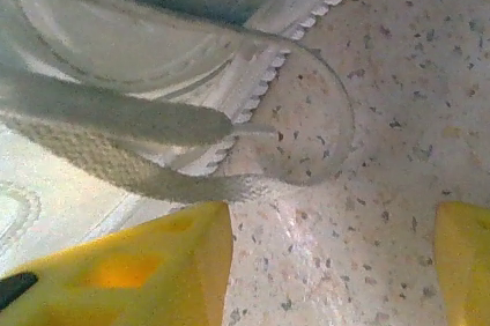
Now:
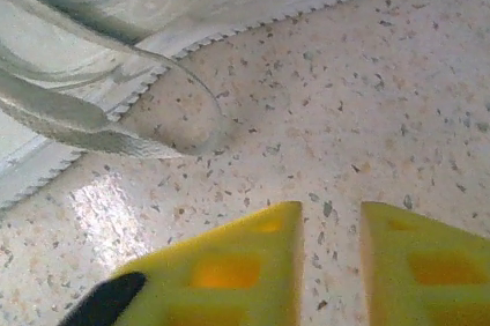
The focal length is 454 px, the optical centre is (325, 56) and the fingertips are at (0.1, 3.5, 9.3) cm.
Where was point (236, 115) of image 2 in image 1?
[375, 107]
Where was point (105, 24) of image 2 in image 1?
out of view
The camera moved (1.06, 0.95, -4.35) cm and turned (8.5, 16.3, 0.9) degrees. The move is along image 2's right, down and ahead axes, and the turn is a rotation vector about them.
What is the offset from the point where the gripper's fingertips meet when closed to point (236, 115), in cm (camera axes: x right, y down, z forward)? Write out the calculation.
Match in image 1: (375, 107)
Lens distortion: small
Without the rotation = (375, 107) rotated by (-8.5, -16.3, -0.9) degrees = (246, 178)
Shift in y = 178 − 115 = 63 px
Pixels from centre = 178 − 56 = 122 px
Depth = (focal length × move down − pixels from centre × move ahead) / shift = (454 × 0.95 − 122 × (-4.35)) / 63 = (431.3 − (-530.7)) / 63 = 962 / 63 = 15.3 cm
Right of the camera = (x − centre x) × depth / focal length = (236 − 325) × 15.3 / 454 = -3.0 cm
Down from the camera = (y − centre y) × depth / focal length = (115 − 56) × 15.3 / 454 = 2.0 cm
Offset = (right, down, depth) − fingertips = (-3.0, 2.0, 15.3) − (0.1, 3.5, 9.3) = (-3.1, -1.5, 6.0) cm
If I closed now, would that point be between the fingertips? no
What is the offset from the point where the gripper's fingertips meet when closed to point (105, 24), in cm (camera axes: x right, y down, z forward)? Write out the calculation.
Match in image 1: out of view, so can't triangulate
Estimated depth ≈ 11.1 cm
Right of the camera = (x − centre x) × depth / focal length = (105 − 325) × 11.1 / 454 = -5.4 cm
Down from the camera = (y − centre y) × depth / focal length = (24 − 56) × 11.1 / 454 = -0.8 cm
Offset = (right, down, depth) − fingertips = (-5.4, -0.8, 11.1) − (0.1, 3.5, 9.3) = (-5.5, -4.3, 1.8) cm
If I closed now, would that point be between the fingertips? no
